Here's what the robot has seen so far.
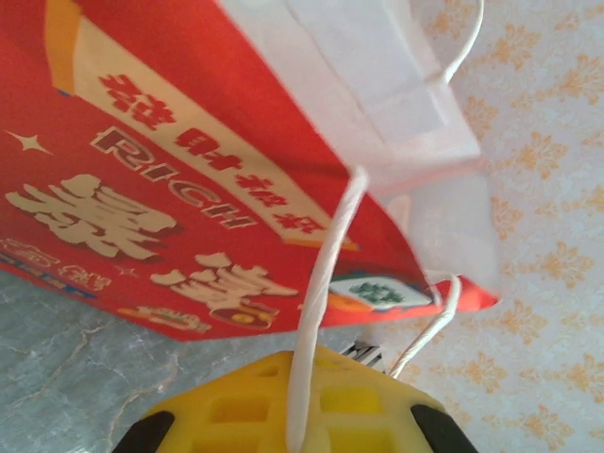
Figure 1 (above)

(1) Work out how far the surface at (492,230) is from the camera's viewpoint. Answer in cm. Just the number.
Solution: 50.6
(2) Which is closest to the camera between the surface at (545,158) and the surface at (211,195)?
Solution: surface at (211,195)
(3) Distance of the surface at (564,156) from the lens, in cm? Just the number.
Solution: 45.0
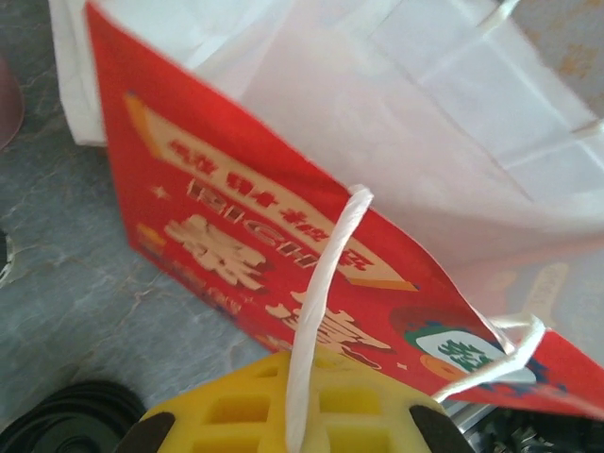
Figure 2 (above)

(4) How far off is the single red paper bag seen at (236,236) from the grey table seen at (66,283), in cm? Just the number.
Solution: 21.7
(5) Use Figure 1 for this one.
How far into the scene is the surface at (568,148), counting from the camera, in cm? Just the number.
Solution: 44.6
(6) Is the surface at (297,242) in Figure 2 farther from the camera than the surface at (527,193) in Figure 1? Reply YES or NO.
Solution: NO
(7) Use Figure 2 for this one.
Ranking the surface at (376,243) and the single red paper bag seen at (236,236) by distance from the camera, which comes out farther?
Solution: single red paper bag seen at (236,236)
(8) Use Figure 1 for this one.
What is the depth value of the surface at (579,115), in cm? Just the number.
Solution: 43.7
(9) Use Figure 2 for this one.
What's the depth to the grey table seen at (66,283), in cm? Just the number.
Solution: 29.8
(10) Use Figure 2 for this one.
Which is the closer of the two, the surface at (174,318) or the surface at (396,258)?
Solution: surface at (396,258)
